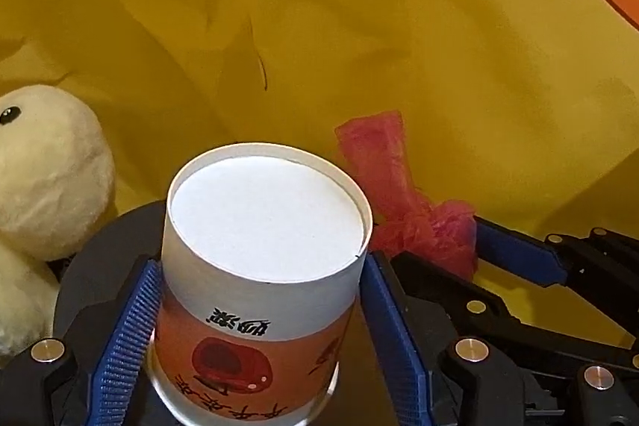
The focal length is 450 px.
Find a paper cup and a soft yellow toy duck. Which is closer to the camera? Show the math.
Paper cup: at (266, 227), depth ≈ 10.6 cm
Soft yellow toy duck: at (8, 204), depth ≈ 28.2 cm
Comparison: 10.6 < 28.2
Closer to the camera: paper cup
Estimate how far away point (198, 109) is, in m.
0.401
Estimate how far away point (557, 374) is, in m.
0.092
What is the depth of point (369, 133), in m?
0.204
